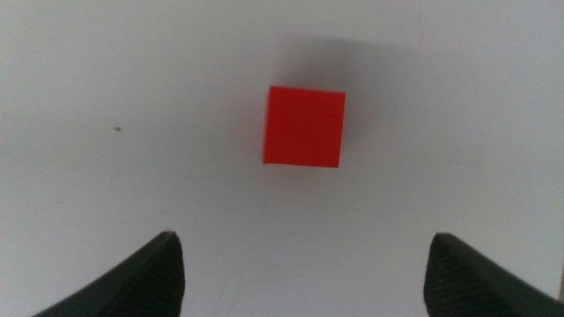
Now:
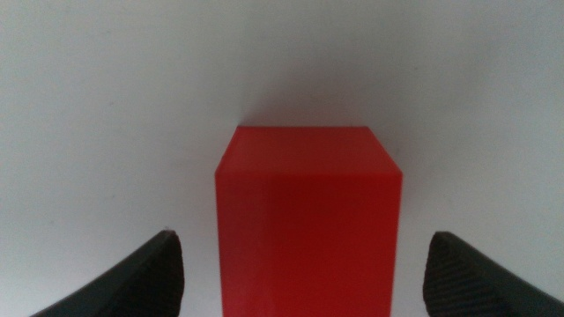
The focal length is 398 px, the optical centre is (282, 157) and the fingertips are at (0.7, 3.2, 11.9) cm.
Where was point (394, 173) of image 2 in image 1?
[340, 92]
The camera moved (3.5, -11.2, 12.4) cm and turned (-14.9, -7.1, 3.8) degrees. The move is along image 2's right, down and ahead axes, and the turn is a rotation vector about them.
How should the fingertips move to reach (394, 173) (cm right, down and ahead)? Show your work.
In image 1: (340, 92)
Lens distortion: small
Without the rotation = (340, 92) rotated by (14.9, 7.1, -3.8) degrees = (390, -31)
Parallax in y = -31 - 173 = -204 px
Pixels from centre = -31 - 157 = -188 px
Depth = (focal length * move down - pixels from centre * move ahead) / parallax = (398 * (-11.2) - (-188) * 12.4) / (-204) = (-4457.6 - (-2331.2)) / (-204) = -2126.4 / (-204) = 10.4 cm
Right of the camera = (x - centre x) * depth / focal length = (394 - 282) * 10.4 / 398 = 2.9 cm
Down from the camera = (y - centre y) * depth / focal length = (173 - 157) * 10.4 / 398 = 0.4 cm
From the fingertips = (right, down, depth) - fingertips = (2.9, 0.4, 10.4) - (0.7, 3.2, 11.9) = (2.2, -2.8, -1.5) cm
Between the fingers? no
